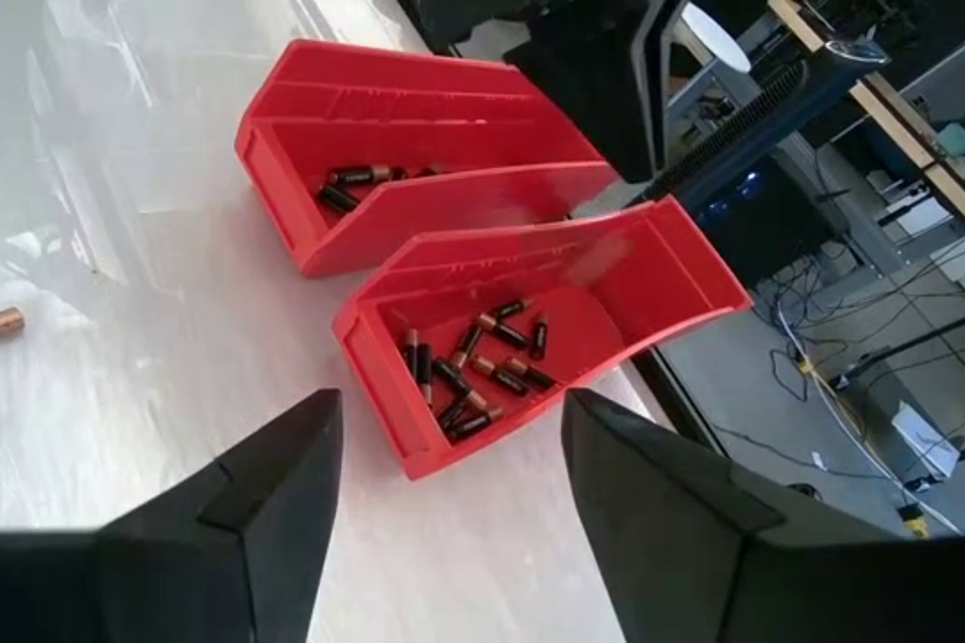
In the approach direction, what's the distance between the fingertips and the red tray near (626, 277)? 36.6 centimetres
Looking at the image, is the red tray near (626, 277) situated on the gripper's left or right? right
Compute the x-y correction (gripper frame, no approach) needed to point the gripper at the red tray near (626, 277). 17.5 centimetres to the right; 8.2 centimetres down
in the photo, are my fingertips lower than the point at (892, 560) no
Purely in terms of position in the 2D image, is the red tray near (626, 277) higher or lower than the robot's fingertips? higher
